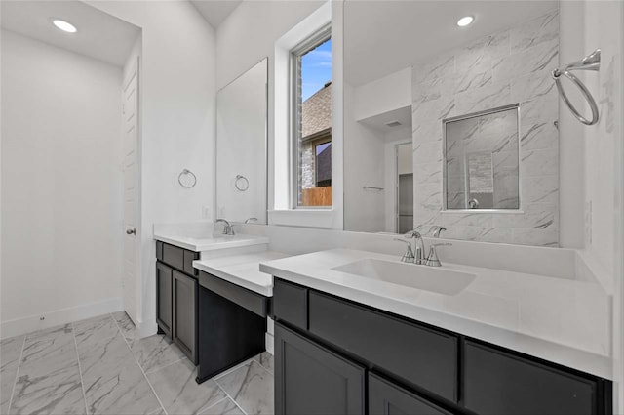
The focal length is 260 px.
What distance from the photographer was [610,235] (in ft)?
1.80

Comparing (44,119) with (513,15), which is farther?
(44,119)

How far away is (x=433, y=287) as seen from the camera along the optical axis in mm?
1012

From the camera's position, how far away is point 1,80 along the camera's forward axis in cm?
216

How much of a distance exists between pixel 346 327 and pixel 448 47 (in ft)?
4.05

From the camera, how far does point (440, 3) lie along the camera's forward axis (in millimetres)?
1189

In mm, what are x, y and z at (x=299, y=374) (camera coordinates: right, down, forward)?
(-45, 622, 978)

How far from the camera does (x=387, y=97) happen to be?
1368mm

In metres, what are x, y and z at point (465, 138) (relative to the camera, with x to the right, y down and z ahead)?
(0.66, -0.30, 1.12)

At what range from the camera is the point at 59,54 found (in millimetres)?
2424

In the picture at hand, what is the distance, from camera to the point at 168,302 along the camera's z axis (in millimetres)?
2033

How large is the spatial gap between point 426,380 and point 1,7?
3.46m

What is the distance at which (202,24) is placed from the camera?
2562mm

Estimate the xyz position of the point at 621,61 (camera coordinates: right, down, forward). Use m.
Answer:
(0.50, -0.23, 0.42)

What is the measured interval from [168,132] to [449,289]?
96.3 inches

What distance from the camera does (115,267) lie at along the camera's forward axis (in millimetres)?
2748

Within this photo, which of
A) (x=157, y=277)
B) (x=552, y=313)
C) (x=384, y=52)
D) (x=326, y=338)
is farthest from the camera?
(x=157, y=277)

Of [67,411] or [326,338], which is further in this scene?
[67,411]

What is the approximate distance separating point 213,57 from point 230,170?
47.4 inches

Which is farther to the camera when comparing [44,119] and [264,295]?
[44,119]

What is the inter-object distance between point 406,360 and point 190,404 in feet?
4.53

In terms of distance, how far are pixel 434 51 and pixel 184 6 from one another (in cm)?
242

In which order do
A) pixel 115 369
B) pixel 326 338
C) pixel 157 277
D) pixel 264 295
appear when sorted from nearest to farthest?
1. pixel 326 338
2. pixel 264 295
3. pixel 115 369
4. pixel 157 277
